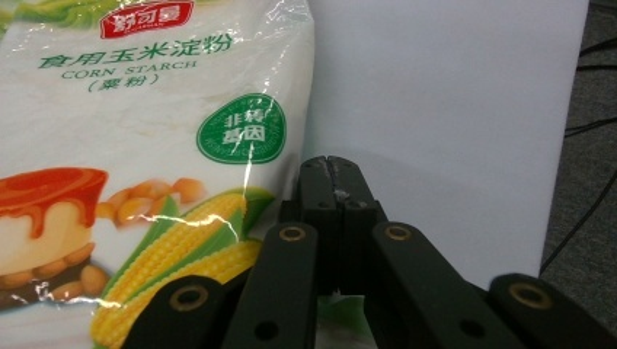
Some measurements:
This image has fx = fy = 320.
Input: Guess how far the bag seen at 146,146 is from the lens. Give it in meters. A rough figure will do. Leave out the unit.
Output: 0.11
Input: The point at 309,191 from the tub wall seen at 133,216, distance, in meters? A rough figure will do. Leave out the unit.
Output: not in frame
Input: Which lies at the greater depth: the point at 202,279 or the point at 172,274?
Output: point at 172,274
